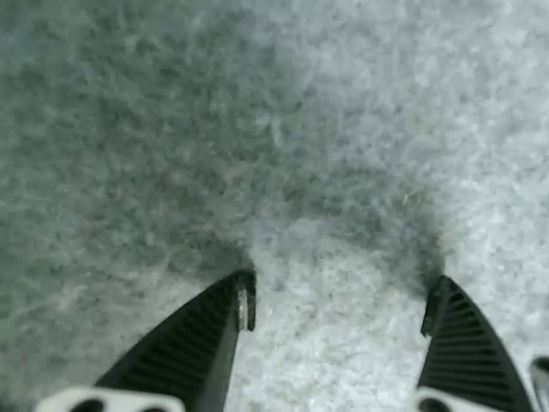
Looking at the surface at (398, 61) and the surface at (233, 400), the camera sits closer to the surface at (398, 61).
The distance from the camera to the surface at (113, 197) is 10.7 centimetres.
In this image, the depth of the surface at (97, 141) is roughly 10.3 centimetres.
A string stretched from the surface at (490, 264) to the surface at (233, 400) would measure 9.1 centimetres.
